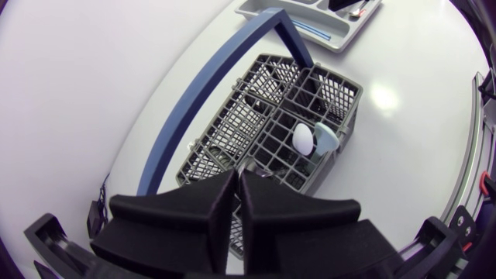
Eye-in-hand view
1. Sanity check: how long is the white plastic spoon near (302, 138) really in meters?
about 0.028 metres
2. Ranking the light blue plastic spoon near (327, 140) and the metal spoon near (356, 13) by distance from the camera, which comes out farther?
the metal spoon
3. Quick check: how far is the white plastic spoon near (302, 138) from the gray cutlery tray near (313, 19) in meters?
about 0.357 metres
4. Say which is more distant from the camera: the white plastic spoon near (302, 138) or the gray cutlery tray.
the gray cutlery tray
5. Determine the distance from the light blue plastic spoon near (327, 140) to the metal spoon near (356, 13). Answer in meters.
about 0.386 metres
